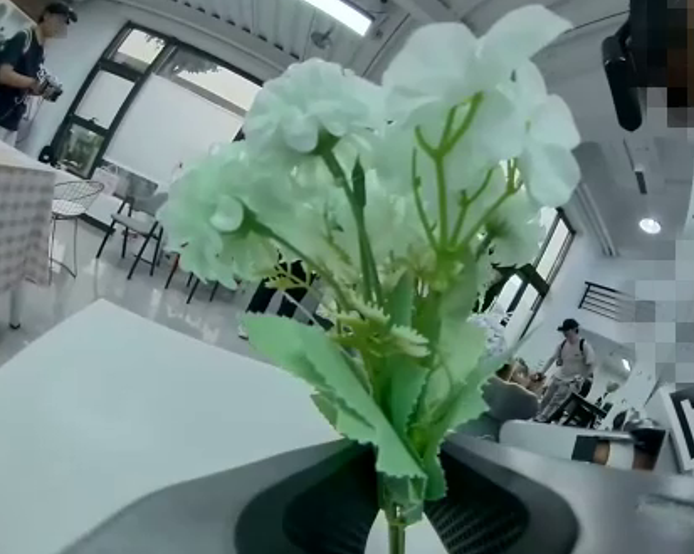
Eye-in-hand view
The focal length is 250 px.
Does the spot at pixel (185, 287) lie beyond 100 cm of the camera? Yes.
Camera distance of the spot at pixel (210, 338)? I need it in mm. 1979
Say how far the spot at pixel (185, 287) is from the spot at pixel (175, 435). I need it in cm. 279.7
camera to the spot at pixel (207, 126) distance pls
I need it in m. 2.995
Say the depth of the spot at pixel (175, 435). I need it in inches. 9.5
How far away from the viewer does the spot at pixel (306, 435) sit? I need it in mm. 349
